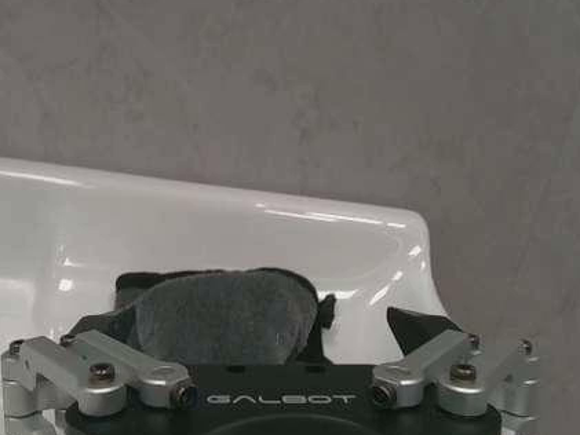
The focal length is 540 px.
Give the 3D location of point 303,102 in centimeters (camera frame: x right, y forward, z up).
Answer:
(0.7, 30.7, 6.6)

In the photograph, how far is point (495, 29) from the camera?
0.302 m

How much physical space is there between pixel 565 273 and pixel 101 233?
0.972ft

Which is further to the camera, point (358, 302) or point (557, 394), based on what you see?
point (557, 394)

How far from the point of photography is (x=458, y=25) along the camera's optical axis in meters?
0.299

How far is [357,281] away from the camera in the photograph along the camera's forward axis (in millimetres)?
301

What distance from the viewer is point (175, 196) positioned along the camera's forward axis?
12.05 inches

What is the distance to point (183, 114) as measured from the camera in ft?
0.995

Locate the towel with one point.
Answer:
[215,320]

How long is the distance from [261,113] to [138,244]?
0.102 meters

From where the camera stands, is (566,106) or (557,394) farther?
(557,394)

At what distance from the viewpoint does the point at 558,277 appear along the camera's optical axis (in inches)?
14.56

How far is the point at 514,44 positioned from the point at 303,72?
0.118 m

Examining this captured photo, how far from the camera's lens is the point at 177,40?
287 mm

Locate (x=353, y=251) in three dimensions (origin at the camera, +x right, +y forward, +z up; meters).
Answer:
(0.035, 0.309, -0.019)

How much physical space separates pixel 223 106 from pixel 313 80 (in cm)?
5.3

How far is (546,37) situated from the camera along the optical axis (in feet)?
1.005
